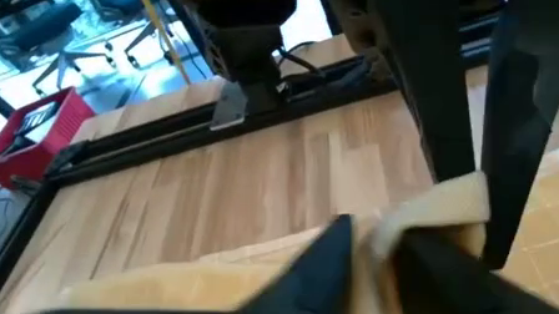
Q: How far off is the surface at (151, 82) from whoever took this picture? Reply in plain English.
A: 9.4 ft from the camera.
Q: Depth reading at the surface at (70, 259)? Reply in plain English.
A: 1.7 ft from the camera.
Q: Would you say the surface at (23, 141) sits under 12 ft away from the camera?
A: yes
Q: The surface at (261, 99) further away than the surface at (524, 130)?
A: yes
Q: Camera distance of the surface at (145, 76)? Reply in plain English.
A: 9.7 ft from the camera.
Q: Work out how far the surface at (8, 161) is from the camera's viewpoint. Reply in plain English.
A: Its depth is about 7.9 ft.
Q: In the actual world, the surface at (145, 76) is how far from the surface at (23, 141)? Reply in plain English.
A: About 2.8 ft.
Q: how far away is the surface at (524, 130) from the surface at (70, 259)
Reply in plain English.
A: I get 1.8 ft.
